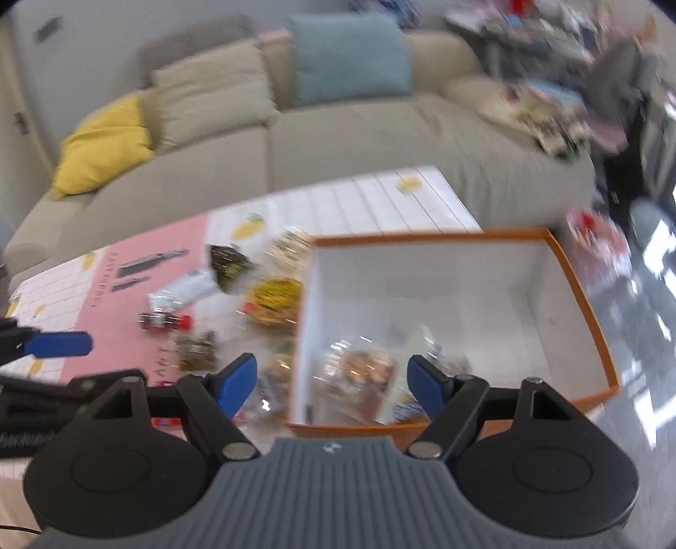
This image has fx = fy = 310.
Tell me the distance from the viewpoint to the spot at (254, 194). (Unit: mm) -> It's 708 mm away.
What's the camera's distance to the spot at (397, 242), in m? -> Its depth is about 0.354 m.
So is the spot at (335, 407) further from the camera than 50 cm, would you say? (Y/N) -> N
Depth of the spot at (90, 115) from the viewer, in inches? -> Around 40.1 in.
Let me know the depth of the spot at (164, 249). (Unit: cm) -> That's 58.7 cm.
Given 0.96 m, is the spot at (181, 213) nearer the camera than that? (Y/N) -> Y
